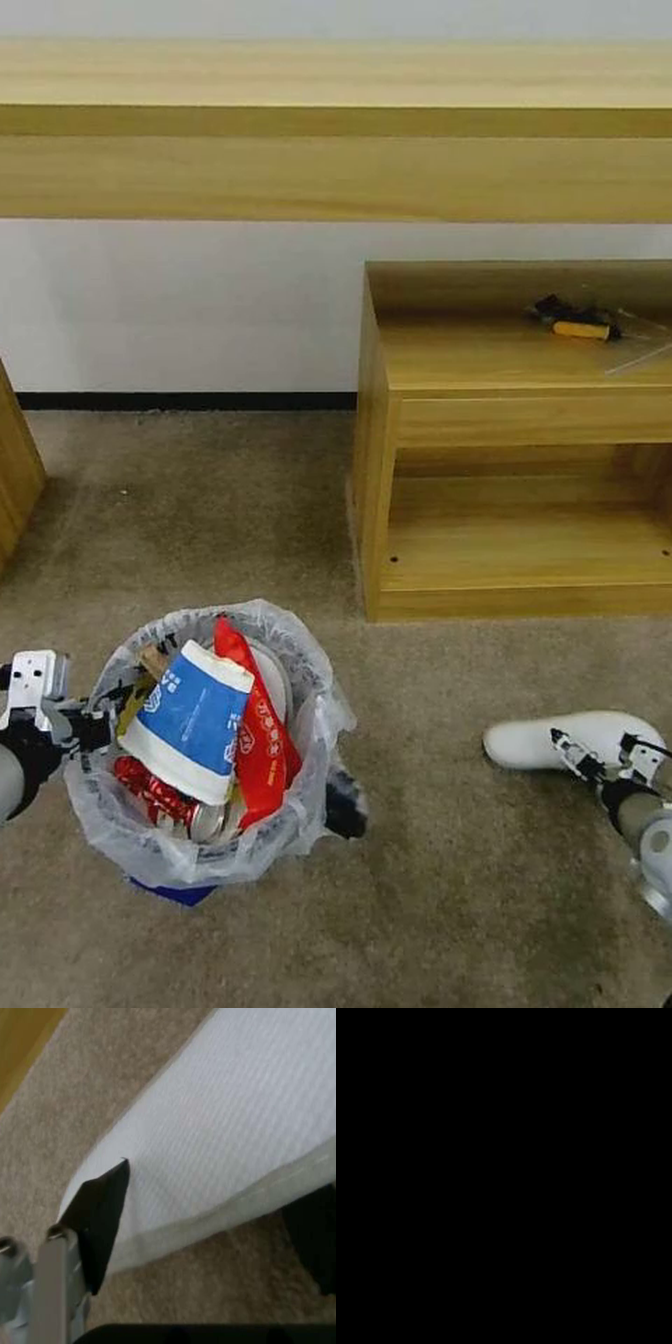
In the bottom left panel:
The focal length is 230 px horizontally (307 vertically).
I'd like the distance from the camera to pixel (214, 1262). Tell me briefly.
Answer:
Estimated at 14.4 cm.
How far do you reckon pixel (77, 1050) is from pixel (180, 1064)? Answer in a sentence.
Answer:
My estimate is 16.4 cm.
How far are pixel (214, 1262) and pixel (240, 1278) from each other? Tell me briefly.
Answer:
Roughly 1.8 cm.
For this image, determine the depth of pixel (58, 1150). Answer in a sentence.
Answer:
Pixel (58, 1150) sits about 24.4 cm away.
